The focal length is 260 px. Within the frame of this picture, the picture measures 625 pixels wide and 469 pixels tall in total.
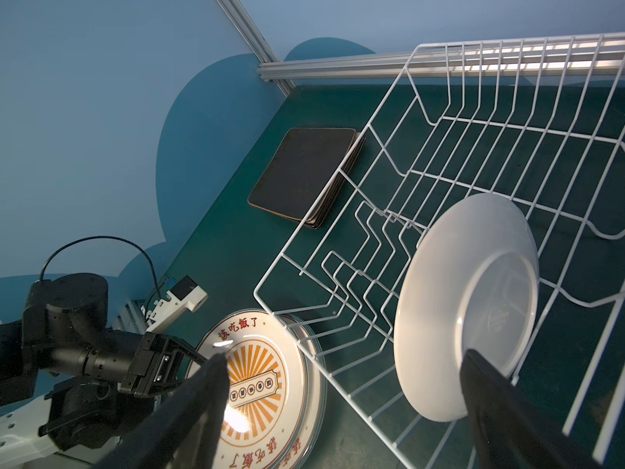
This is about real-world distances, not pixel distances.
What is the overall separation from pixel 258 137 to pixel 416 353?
789 millimetres

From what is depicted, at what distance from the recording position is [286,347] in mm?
423

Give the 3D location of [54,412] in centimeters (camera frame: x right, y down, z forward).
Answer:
(-32.8, 21.2, 39.0)

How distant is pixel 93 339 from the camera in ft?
1.173

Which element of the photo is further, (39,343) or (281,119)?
(281,119)

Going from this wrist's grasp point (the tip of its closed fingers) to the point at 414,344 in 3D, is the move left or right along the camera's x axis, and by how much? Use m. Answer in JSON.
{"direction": "right", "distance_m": 0.065}

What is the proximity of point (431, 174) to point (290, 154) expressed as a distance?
0.313m

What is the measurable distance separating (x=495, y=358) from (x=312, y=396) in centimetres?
25.0

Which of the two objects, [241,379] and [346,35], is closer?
[241,379]

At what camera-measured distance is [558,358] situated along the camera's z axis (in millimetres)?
258

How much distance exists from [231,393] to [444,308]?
39.2cm

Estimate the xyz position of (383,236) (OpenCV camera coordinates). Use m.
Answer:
(0.115, 0.001, 0.411)

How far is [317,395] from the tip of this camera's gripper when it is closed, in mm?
315

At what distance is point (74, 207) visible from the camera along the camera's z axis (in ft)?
2.064

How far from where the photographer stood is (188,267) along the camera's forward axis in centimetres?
70.0

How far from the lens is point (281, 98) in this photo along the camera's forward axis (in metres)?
0.848

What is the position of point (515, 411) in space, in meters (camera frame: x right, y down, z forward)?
(0.052, 0.042, 0.065)

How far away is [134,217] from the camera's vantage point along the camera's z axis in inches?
27.79

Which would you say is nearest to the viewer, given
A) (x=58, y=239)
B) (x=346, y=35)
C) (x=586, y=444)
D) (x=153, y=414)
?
(x=153, y=414)

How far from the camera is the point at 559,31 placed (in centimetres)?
31.3

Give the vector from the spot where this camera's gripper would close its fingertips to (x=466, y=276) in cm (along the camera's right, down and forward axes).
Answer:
(10.5, -1.5, 8.8)

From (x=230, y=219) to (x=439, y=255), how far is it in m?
0.583

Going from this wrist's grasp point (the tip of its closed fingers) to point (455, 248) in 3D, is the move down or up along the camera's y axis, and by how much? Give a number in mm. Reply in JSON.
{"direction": "up", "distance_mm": 34}

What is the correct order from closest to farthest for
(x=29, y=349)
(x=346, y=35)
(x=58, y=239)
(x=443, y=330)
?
(x=443, y=330), (x=29, y=349), (x=346, y=35), (x=58, y=239)

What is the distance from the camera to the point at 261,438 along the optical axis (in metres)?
0.391

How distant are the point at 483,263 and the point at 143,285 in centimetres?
83.9
